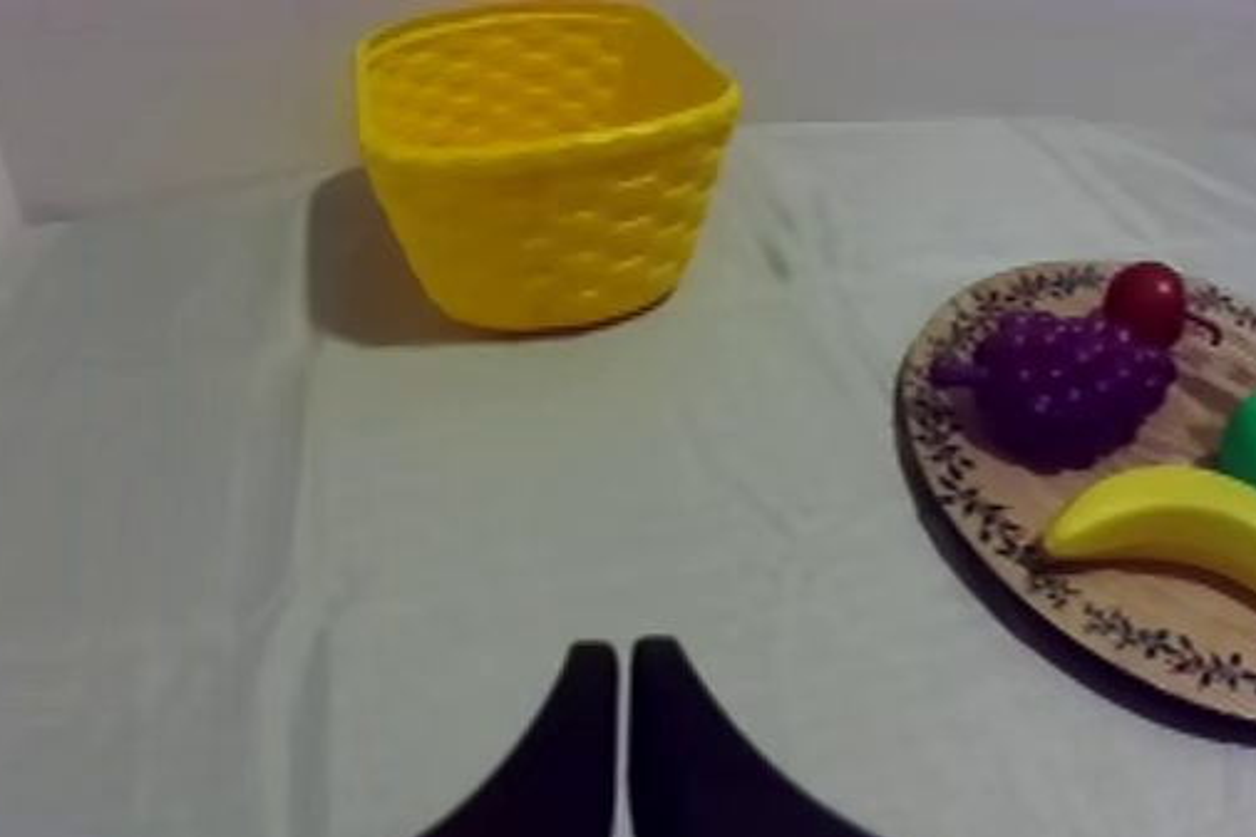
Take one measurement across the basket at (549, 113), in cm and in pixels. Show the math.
Real span ≈ 16.7 cm
Opposite edges: (371, 174), (718, 158)
Span in the image = √((718 − 371)² + (174 − 158)²) = 347 px
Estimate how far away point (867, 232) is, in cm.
56.8
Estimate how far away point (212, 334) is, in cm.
51.4
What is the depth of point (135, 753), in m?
0.318
